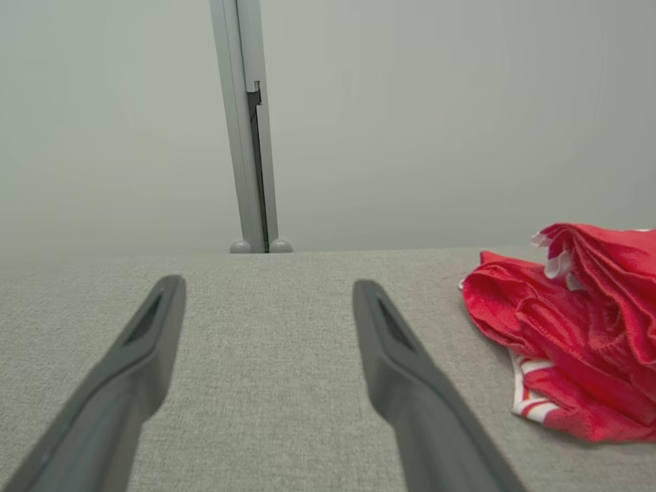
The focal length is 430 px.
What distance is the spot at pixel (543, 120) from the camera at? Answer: 0.658 m.
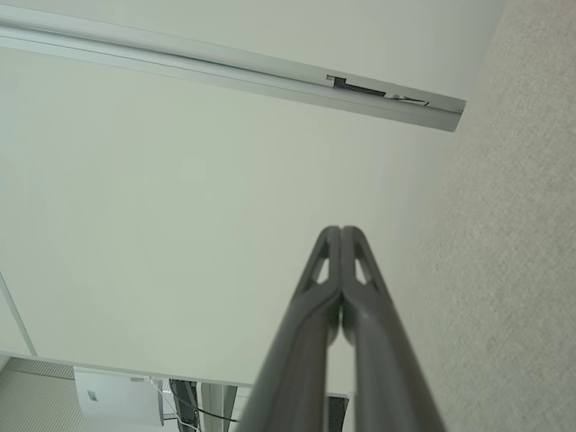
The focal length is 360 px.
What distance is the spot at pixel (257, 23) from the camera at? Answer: 0.604 m.
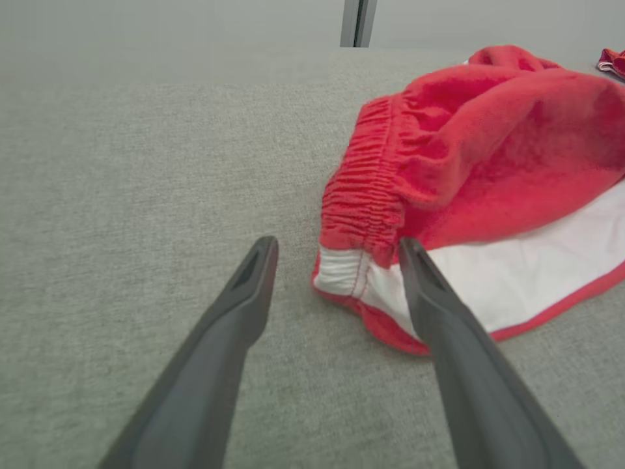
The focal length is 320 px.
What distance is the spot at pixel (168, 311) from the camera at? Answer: 0.135 m.
